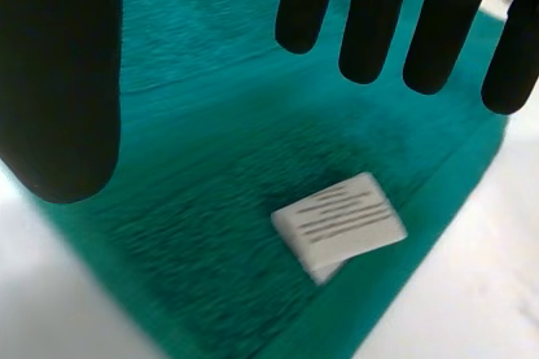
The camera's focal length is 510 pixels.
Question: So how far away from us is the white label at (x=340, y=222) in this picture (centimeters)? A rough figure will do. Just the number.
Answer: 17

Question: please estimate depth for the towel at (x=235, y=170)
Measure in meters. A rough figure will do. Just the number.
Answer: 0.16

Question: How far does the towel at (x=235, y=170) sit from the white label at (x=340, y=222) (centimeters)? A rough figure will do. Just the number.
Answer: 4

